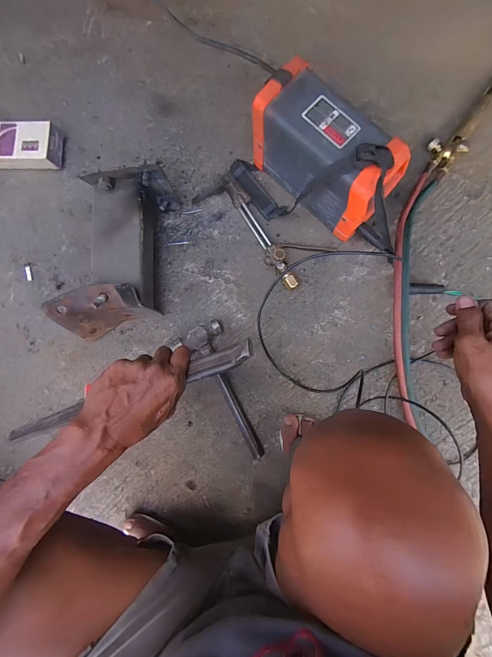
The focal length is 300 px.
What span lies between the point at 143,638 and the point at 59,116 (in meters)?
0.93

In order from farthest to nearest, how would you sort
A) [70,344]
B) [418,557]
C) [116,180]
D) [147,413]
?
1. [70,344]
2. [116,180]
3. [147,413]
4. [418,557]

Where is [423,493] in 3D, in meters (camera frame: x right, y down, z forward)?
(0.098, 0.091, 0.167)

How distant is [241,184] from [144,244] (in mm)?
231

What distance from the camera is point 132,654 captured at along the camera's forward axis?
0.31 m

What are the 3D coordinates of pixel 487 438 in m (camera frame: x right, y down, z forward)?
(0.265, 0.121, 0.332)

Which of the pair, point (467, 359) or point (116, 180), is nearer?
point (467, 359)

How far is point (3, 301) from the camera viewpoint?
660 mm

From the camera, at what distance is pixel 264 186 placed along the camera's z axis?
618mm

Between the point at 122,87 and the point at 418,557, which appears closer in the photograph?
the point at 418,557

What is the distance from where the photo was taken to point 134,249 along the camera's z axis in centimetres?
53.3

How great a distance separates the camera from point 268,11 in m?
0.65

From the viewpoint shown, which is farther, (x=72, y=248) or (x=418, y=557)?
(x=72, y=248)

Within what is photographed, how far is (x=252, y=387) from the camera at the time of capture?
594 millimetres

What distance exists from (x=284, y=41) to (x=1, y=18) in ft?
2.10

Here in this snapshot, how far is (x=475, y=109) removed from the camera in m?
0.59

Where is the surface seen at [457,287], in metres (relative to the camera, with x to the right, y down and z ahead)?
(0.407, -0.080, 0.581)

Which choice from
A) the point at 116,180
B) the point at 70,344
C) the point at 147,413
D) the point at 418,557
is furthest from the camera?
the point at 70,344

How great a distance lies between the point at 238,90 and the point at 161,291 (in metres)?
0.45

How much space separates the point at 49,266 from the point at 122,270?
228mm

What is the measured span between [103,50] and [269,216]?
1.726ft

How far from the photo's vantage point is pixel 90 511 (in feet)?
2.00

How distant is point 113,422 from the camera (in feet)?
0.99
